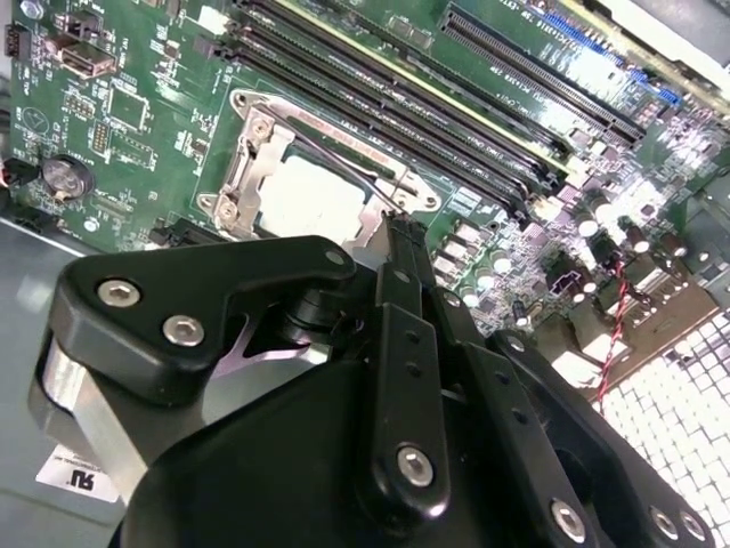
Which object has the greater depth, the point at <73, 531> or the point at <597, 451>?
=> the point at <73, 531>
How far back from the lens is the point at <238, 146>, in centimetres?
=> 19.8 centimeters
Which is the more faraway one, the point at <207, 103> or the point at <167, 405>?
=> the point at <207, 103>
